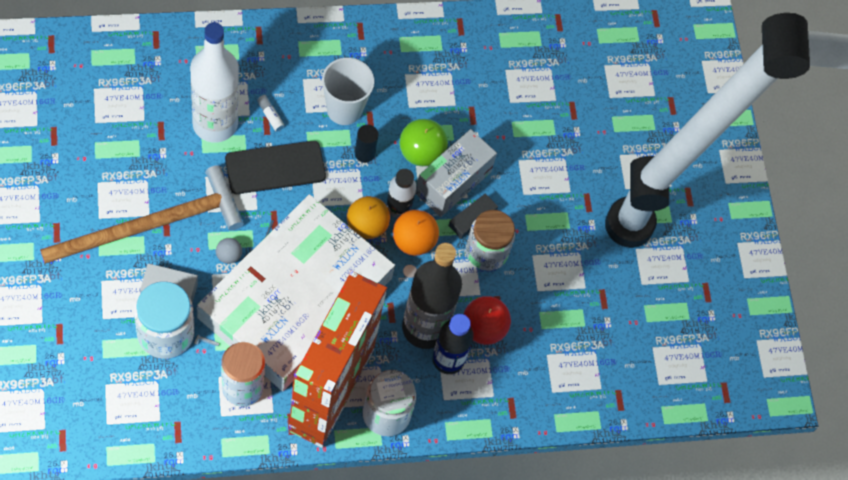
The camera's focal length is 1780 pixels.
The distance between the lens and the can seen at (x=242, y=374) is 269 centimeters.
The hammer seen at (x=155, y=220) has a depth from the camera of 289 centimeters.
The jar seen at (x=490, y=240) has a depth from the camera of 285 centimeters.
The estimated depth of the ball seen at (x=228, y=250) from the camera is 286 centimeters.
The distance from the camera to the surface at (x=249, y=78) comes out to 304 centimeters.
